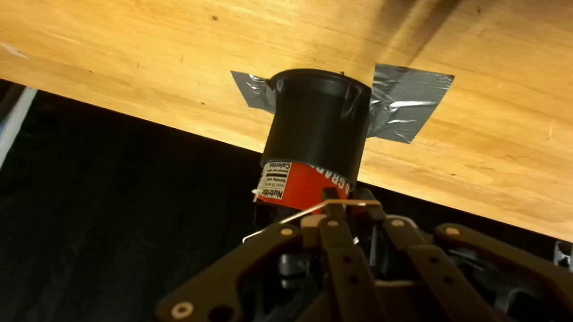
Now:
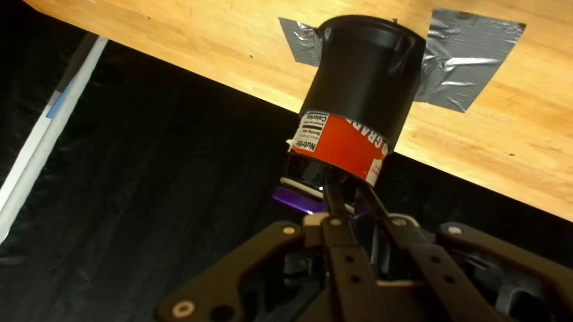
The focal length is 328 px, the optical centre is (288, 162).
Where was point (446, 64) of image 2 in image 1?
[391, 106]
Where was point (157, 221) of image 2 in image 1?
[110, 277]
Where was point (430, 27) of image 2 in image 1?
[374, 78]
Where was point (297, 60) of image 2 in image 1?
[251, 106]
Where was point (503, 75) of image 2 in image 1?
[439, 113]
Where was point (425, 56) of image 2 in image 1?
[372, 101]
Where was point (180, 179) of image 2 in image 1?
[132, 227]
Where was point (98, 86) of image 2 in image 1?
[29, 137]
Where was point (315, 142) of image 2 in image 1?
[282, 190]
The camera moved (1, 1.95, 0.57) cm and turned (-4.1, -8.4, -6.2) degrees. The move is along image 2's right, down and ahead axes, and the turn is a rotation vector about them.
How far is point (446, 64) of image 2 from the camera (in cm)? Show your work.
Same point in image 1: (391, 106)
Lens distortion: small
Without the rotation = (391, 106) rotated by (4.1, 8.4, 6.2) degrees = (456, 92)
Disparity in y = 92 − 64 = 28 px
Pixels from centre = 92 − 162 = -70 px
Depth = (focal length × move down − pixels from centre × move ahead) / disparity = (328 × 1.95 − (-70) × 0.57) / 28 = (639.6 − (-39.9)) / 28 = 679.5 / 28 = 24.3 cm
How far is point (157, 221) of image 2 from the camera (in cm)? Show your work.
Same point in image 1: (110, 277)
Lens distortion: small
Without the rotation = (110, 277) rotated by (4.1, 8.4, 6.2) degrees = (162, 229)
Disparity in y = 229 − 221 = 8 px, too small to triangulate
Depth by eye ≈ 76.7 cm
